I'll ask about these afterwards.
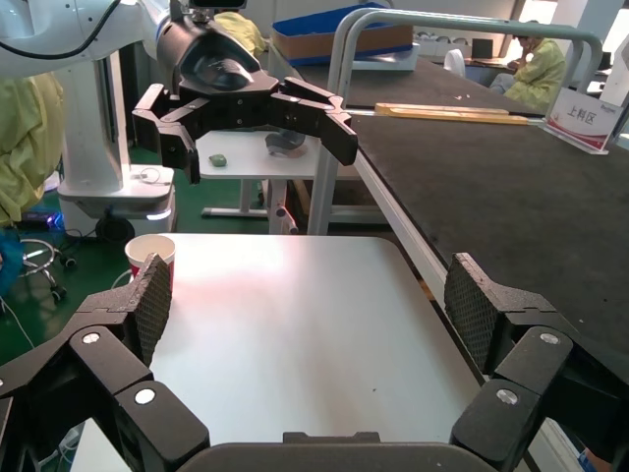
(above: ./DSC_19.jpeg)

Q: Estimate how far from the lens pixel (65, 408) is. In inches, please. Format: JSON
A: {"result_in": 3.6}
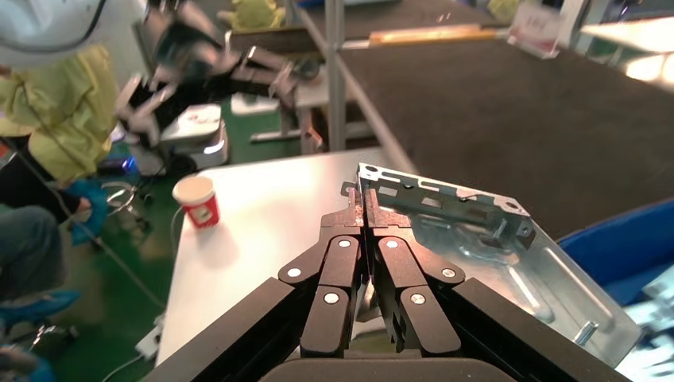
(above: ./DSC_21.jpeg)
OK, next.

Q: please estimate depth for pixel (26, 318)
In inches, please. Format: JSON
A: {"result_in": 47.5}
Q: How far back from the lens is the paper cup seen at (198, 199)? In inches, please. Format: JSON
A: {"result_in": 25.5}
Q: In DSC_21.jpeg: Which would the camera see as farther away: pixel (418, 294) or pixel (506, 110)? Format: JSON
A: {"result": "pixel (506, 110)"}
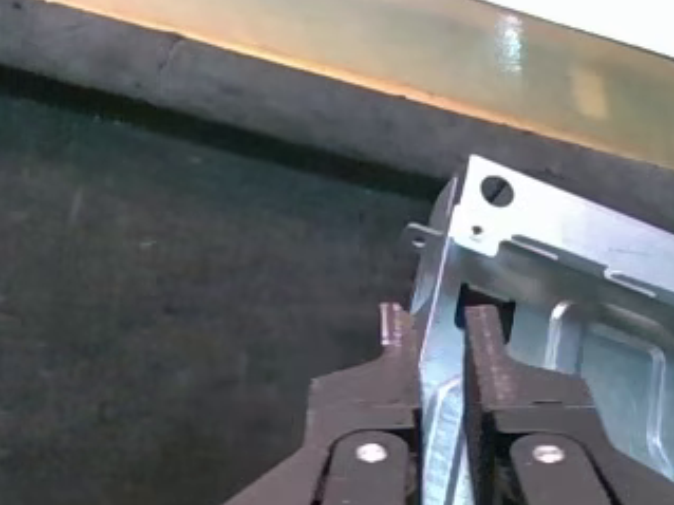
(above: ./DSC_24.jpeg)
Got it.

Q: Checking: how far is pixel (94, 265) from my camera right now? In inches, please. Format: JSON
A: {"result_in": 7.9}
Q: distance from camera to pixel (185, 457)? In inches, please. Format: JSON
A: {"result_in": 7.3}
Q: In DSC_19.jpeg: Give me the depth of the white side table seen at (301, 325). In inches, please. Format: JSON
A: {"result_in": 28.2}
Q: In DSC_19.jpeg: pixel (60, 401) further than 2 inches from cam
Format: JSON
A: {"result": true}
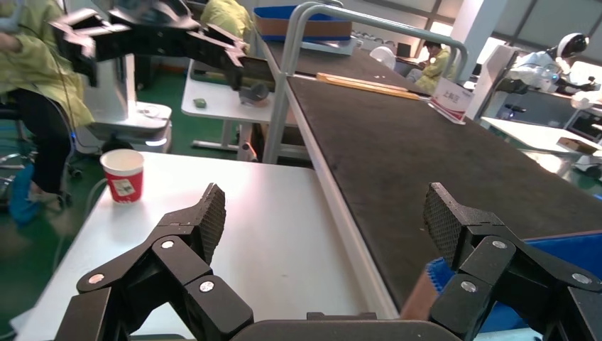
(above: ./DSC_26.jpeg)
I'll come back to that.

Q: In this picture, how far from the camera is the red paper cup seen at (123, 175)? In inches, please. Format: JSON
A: {"result_in": 24.3}
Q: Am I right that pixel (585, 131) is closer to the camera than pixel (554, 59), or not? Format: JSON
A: {"result": false}
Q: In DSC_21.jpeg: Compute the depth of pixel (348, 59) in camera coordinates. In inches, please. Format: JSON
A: {"result_in": 33.1}
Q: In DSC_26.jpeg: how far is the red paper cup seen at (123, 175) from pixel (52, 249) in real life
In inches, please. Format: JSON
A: {"result_in": 43.3}
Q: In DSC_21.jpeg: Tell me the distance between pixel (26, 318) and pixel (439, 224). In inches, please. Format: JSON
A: {"result_in": 62.3}
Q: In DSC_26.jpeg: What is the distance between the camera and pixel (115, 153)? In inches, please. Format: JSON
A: {"result_in": 25.7}
